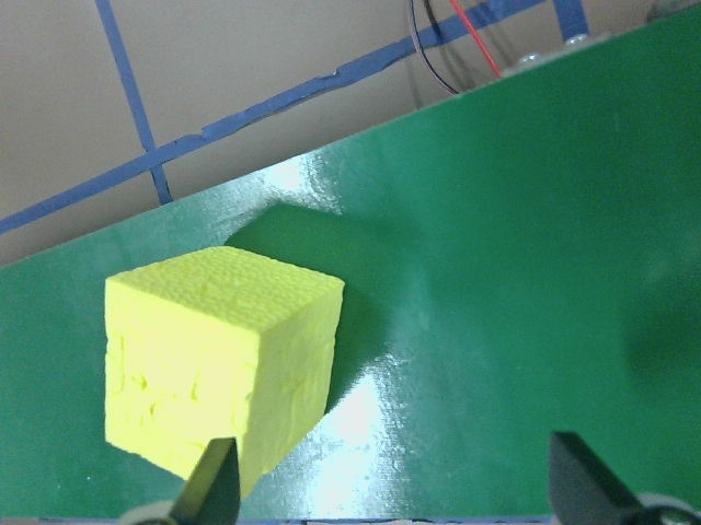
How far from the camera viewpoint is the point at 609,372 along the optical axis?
0.16 meters

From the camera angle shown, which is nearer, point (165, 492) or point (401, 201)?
point (401, 201)

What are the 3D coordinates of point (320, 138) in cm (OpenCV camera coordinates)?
(-1.8, -6.5, 26.4)

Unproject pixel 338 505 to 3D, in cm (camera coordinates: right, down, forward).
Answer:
(-0.7, 10.3, 21.4)

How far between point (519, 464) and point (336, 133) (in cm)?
17.3

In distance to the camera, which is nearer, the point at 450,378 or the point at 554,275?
the point at 554,275

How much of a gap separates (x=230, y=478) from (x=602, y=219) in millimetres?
133

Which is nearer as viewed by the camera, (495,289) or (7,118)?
(495,289)

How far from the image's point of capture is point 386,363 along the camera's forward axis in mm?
195

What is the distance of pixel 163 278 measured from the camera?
173 mm

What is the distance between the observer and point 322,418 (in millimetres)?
211

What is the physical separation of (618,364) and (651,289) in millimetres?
26

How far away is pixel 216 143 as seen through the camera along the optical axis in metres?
0.29

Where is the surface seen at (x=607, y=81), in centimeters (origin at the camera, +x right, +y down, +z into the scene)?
(7.4, -5.3, 14.9)

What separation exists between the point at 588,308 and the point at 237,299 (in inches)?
4.49

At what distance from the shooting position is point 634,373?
0.527 feet

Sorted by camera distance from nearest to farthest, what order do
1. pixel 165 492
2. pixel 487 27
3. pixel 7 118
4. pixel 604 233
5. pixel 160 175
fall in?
pixel 604 233 → pixel 487 27 → pixel 165 492 → pixel 160 175 → pixel 7 118

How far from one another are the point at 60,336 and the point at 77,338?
0.041ft

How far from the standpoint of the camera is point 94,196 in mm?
337

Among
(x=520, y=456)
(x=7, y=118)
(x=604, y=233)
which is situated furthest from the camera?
(x=7, y=118)

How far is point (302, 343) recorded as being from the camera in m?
0.17

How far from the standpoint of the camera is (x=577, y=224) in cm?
16.0
